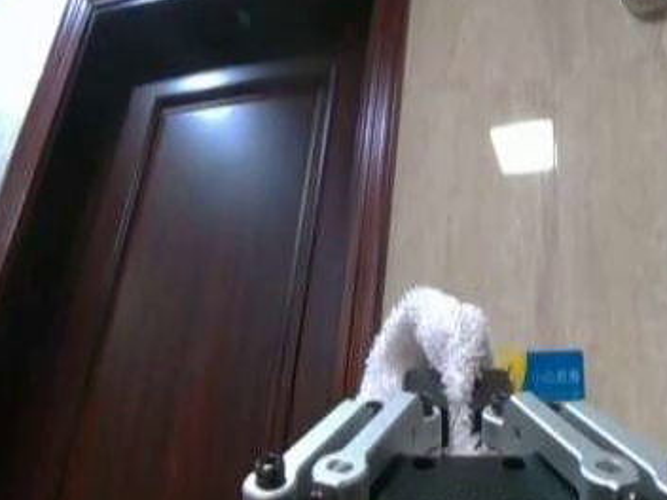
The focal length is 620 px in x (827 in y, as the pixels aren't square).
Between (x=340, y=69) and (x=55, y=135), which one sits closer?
(x=340, y=69)

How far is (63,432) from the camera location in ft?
3.948

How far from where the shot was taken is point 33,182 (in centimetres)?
130.2

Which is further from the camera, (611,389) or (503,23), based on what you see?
(503,23)

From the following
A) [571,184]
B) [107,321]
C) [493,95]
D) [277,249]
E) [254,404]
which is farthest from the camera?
[107,321]

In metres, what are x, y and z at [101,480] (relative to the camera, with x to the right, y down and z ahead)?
(-0.385, 0.288, 1.130)

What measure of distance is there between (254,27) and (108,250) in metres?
0.454

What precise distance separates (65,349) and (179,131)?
0.388m

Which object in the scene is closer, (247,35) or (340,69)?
(340,69)

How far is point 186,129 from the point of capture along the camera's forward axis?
1.361 m

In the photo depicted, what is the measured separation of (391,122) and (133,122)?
696 mm

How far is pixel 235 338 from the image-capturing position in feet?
3.662

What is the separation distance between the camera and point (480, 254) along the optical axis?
0.859 m

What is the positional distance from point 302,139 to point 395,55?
0.256 m

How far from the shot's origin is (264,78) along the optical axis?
1318 millimetres

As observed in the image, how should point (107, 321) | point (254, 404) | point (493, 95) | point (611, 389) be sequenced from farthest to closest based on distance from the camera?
point (107, 321) → point (254, 404) → point (493, 95) → point (611, 389)

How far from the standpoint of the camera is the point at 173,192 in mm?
1308

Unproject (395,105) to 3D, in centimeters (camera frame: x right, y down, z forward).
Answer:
(10.2, -18.0, 100.4)

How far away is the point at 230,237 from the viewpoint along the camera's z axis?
1204mm

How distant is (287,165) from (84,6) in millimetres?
604

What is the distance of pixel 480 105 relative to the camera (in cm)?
94.4

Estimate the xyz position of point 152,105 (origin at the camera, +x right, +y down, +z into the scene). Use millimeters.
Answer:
(-399, -246, 1432)

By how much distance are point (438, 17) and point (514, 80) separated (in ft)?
0.594
